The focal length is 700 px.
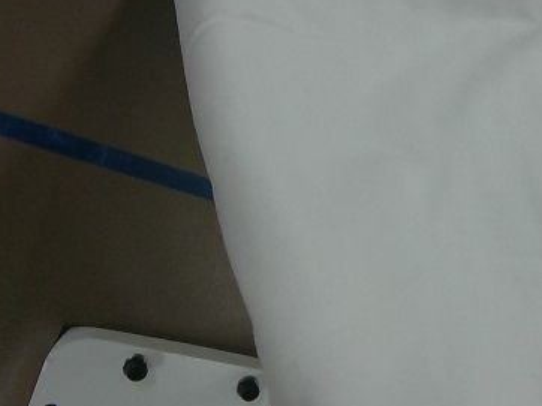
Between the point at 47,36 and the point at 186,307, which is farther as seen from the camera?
the point at 186,307

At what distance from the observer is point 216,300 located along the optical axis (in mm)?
345

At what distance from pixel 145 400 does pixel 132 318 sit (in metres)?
0.04

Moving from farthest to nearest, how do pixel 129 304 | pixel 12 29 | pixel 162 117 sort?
pixel 129 304 > pixel 162 117 > pixel 12 29

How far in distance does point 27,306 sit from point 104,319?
34 millimetres

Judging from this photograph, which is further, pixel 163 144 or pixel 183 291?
pixel 183 291

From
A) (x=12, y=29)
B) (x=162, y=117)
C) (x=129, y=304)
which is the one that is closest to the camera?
(x=12, y=29)

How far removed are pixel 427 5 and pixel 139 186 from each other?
15.1 cm

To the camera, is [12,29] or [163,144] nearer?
[12,29]

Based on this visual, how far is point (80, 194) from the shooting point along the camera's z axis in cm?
31.5

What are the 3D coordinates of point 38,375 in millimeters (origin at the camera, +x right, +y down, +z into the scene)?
(-105, 78, 329)

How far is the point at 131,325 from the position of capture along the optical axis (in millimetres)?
335

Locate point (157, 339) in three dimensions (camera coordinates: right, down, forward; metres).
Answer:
(-0.053, 0.064, 0.337)

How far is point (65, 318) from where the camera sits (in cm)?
32.6

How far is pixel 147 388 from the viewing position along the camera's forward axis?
0.34 meters

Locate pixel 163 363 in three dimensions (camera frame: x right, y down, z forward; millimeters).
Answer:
(-50, 75, 335)

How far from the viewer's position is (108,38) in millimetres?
294

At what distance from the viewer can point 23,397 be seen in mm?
330

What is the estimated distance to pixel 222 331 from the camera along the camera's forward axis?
13.71 inches

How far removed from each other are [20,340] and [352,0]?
21.0 cm

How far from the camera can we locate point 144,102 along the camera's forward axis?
305mm

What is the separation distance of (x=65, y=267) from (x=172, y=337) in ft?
0.20
